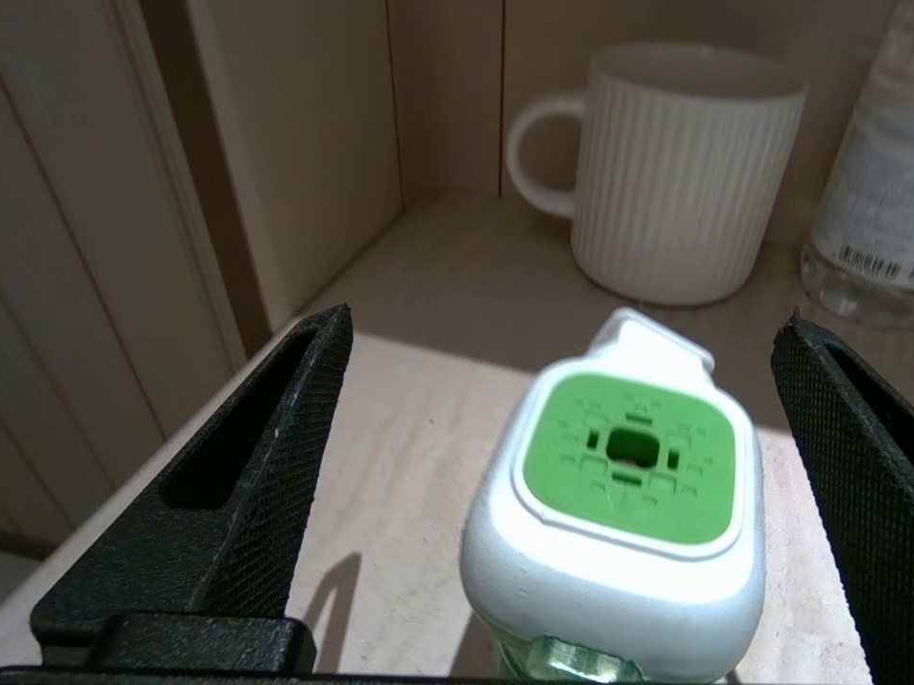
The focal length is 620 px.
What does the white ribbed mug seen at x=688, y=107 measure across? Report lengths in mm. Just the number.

116

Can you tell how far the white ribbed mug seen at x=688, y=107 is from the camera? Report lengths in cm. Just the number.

22.4

